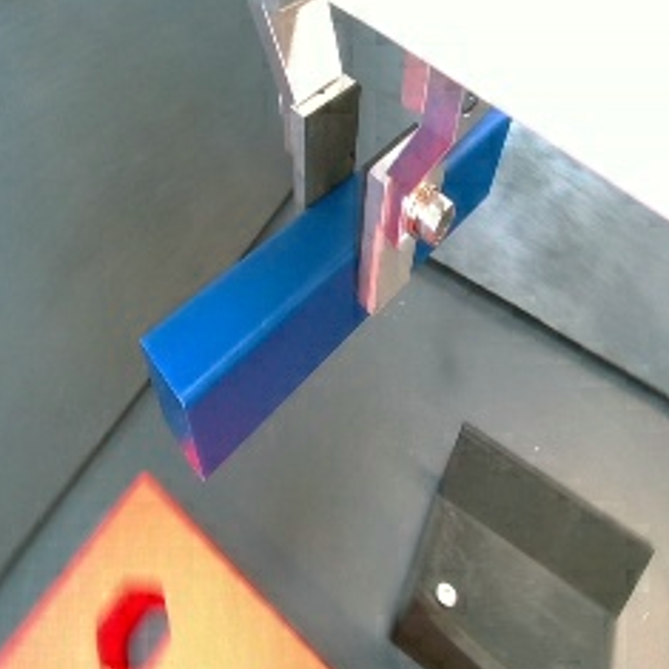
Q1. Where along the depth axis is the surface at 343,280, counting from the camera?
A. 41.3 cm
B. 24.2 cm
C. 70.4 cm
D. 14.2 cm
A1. D

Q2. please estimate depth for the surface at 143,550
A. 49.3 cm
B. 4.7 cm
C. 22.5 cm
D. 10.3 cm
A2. C

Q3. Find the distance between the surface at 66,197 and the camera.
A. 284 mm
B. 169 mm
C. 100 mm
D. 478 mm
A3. A

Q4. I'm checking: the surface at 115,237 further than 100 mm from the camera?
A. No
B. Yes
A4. B

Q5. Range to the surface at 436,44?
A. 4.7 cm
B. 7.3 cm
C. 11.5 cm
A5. B

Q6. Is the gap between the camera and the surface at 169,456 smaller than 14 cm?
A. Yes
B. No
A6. B

